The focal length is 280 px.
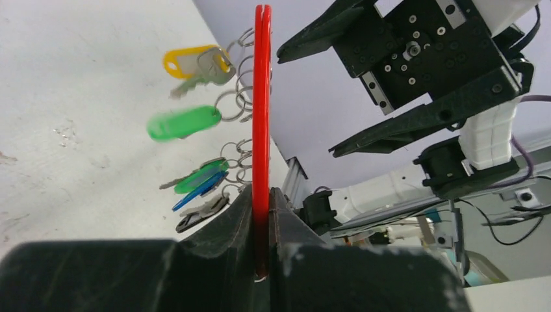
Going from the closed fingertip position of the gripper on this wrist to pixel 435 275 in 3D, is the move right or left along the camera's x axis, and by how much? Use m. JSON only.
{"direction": "right", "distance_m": 0.023}

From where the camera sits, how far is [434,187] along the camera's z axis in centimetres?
50.1

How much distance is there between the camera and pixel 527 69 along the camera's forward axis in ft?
0.917

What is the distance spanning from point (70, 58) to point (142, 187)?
7.35 inches

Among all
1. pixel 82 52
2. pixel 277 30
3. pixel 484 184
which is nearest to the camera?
pixel 82 52

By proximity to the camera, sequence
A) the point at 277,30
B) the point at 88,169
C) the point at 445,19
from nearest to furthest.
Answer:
the point at 445,19, the point at 88,169, the point at 277,30

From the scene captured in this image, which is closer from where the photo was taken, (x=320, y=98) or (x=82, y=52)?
(x=82, y=52)

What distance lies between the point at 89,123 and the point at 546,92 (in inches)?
35.43

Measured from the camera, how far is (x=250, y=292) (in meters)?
0.100

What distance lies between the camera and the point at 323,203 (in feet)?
2.001

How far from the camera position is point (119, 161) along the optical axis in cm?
36.2

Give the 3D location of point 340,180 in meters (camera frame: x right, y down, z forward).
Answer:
(0.223, 0.069, 0.938)

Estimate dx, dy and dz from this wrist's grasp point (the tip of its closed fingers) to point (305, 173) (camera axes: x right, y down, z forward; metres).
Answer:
(0.114, 0.032, 0.815)

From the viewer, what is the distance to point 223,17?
779 mm

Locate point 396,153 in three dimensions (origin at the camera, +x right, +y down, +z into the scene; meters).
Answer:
(0.369, -0.019, 0.843)

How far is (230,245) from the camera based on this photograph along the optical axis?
0.073 metres

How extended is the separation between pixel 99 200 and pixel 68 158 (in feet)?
0.186

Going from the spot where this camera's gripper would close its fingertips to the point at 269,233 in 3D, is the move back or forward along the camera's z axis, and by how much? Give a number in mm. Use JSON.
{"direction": "back", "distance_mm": 62}

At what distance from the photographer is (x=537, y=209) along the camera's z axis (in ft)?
2.297

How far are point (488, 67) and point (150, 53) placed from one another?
489 millimetres

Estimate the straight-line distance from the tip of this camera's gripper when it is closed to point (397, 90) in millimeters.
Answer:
166

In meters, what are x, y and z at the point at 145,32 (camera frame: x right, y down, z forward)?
(-0.230, -0.229, 0.501)

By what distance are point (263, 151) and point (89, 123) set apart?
332mm

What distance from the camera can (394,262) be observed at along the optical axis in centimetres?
3.1

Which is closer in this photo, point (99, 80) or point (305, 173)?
point (99, 80)

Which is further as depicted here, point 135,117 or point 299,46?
point 135,117
